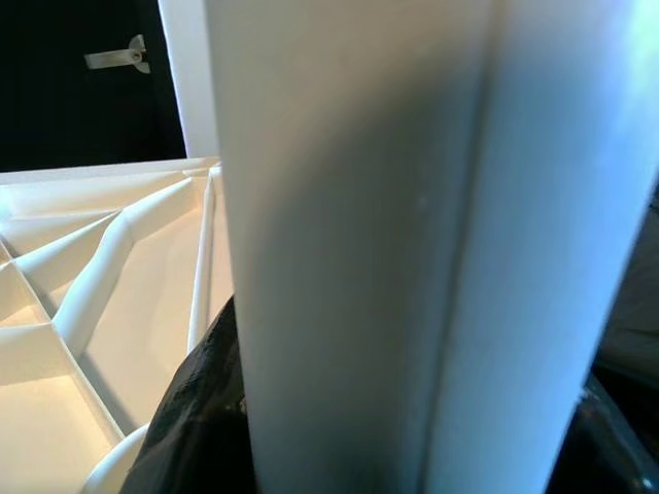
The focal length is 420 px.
Let me check the distance from pixel (334, 51) to the leg @ (411, 247). (Unit: mm)
24 mm.
Length of the straight line joining pixel (227, 409) and pixel (297, 95) in mm?
44 mm.
How far would I have to move to get from pixel (516, 361) to pixel (553, 53) in a straight line in mm?
38 mm.
Would you say the leg @ (411, 247) lies more than 70 mm from where the camera is?
No.
Depth estimate for pixel (461, 50), please. (Unit: mm)
43 mm.
Let me know the depth of pixel (516, 361). (Unit: mm)
55 mm.
Is pixel (553, 53) at less than 18 mm from the camera?
No.
Would you say pixel (601, 90) sits under 25 mm away from the camera?
No.
